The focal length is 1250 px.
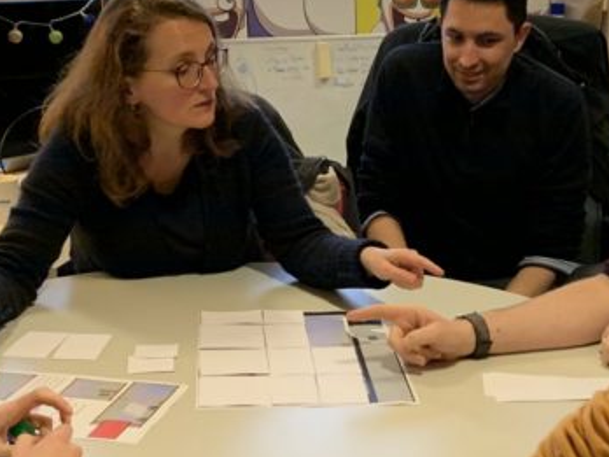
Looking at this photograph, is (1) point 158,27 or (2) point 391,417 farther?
(1) point 158,27

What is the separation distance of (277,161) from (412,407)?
29.7 inches

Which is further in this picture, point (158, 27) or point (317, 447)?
point (158, 27)

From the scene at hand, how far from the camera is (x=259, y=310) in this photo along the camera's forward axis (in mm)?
1988

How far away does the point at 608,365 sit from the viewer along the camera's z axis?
5.66 feet

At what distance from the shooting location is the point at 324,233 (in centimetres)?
216

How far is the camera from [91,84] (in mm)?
2079

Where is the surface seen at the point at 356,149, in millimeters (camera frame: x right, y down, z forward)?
(129, -195, 3117)

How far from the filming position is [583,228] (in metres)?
2.81

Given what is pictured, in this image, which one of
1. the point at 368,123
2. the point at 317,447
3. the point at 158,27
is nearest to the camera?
the point at 317,447

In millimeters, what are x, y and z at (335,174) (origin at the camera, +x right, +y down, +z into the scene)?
(73, -128, 2964)

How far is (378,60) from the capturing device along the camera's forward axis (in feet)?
9.84

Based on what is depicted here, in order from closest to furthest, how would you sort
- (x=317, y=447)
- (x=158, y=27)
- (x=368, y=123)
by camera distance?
(x=317, y=447), (x=158, y=27), (x=368, y=123)

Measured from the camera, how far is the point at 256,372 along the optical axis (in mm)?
1695

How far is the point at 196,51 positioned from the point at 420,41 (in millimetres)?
1036

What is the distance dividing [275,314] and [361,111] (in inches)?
45.5

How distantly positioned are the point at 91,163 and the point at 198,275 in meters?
0.27

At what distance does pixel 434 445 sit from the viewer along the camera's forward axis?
146 cm

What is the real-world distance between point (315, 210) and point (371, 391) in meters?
0.82

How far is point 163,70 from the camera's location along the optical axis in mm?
2060

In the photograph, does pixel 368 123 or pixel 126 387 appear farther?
pixel 368 123

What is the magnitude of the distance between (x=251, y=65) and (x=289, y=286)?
7.92ft

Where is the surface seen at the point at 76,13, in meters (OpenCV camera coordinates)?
(-0.51, -0.48, 2.84)
